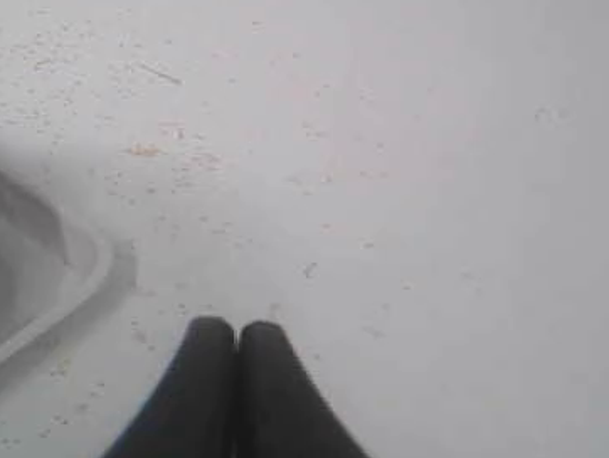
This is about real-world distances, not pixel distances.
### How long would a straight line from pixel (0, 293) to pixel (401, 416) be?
~165 millimetres

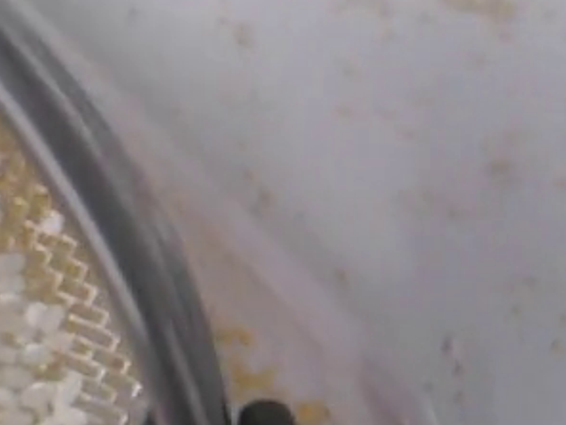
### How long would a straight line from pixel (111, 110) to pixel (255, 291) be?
~44 millimetres

